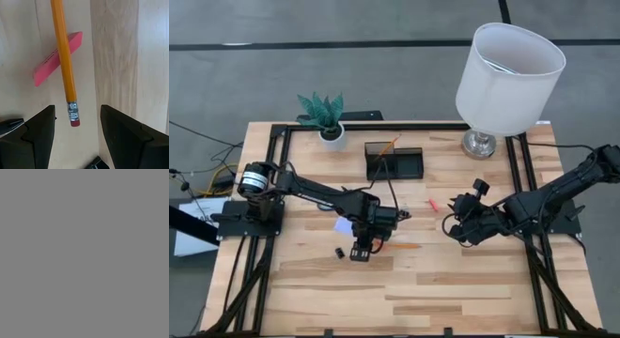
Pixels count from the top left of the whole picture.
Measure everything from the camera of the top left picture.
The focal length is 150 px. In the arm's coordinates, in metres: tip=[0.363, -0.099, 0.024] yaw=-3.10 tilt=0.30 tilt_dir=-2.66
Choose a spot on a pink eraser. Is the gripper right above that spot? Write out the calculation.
Pink eraser: at (55, 57)
Spot straight below the gripper: (79, 112)
Gap right in the image ~ -0.014 m
Gap up in the image ~ 0.039 m
Image right, in the arm's axes = (cos(yaw), sin(yaw)) = (cos(-3.10), sin(-3.10)) = (-0.999, -0.042)
Image up, in the arm's axes = (-sin(yaw), cos(yaw)) = (0.042, -0.999)
Move = gap right * image right + gap up * image up = -0.014 * (-0.999, -0.042) + 0.039 * (0.042, -0.999) = (0.016, -0.038) m
Target = tip + move = (0.363, -0.099) + (0.016, -0.038) = (0.379, -0.137) m
Length of the move = sqrt(0.016**2 + (-0.038)**2) = 0.041 m
Lined up (within 0.02 m)? 0.041 >= 0.02, so no
